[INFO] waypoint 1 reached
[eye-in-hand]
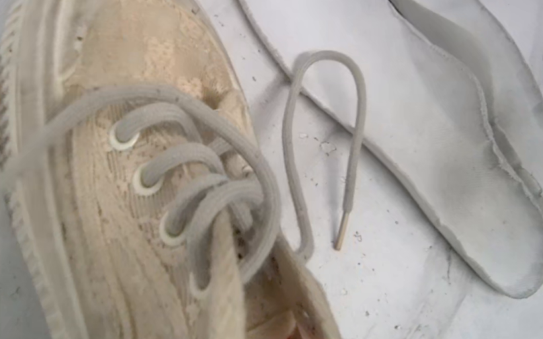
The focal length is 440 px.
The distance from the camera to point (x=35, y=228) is 4.4 in.
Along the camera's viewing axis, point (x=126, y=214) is 4.5 in out.
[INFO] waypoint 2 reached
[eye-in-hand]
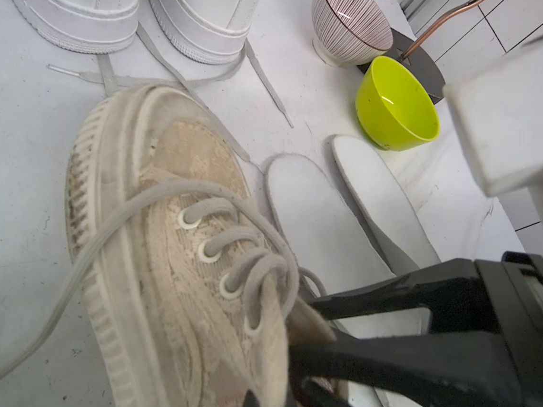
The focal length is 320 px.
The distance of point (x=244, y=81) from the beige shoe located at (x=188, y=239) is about 9.3 in.
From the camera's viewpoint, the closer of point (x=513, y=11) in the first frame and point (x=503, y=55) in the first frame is point (x=503, y=55) in the first frame.
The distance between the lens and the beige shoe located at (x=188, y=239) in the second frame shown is 4.6 in.
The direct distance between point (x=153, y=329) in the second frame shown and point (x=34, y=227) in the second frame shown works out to 4.6 in.
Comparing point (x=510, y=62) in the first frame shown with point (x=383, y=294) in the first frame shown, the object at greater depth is point (x=510, y=62) in the first frame shown.
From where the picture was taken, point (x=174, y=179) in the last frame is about 5.1 in away.
